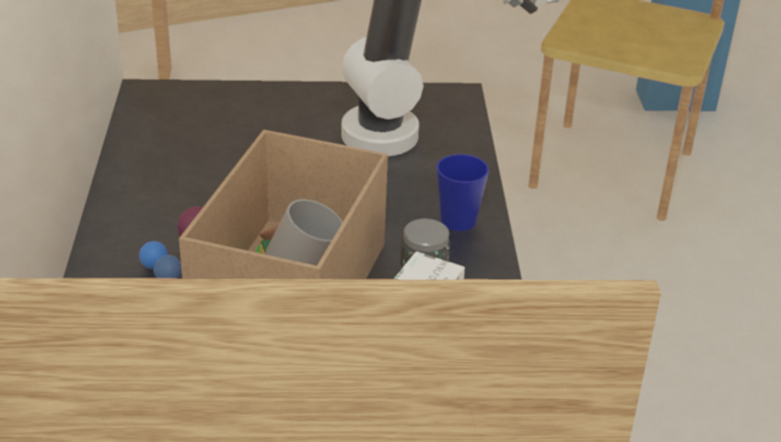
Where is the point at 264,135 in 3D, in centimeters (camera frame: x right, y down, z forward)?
(-19.3, -13.1, 182.6)

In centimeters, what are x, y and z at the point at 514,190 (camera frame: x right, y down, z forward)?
(36.1, -9.0, 347.4)

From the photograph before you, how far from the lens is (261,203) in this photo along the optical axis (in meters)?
1.87

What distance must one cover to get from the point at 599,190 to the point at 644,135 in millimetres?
367

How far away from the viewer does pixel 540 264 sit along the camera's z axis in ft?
10.46

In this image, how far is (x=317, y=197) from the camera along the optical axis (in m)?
1.87

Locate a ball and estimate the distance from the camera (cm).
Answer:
(152, 253), 178.7 cm

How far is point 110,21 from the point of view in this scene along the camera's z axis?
2162 mm

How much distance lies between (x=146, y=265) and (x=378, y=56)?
53.8 centimetres

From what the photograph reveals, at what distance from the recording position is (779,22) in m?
4.45

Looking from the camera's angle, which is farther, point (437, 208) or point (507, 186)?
point (507, 186)

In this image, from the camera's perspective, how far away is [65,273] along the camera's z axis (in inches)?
70.89

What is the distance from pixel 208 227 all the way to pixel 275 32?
8.727 feet

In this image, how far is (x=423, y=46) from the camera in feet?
13.77

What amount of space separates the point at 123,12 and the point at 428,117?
225.8cm

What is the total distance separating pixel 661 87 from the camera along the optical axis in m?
3.83

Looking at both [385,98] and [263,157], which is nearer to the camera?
[263,157]

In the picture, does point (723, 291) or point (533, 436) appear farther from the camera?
point (723, 291)
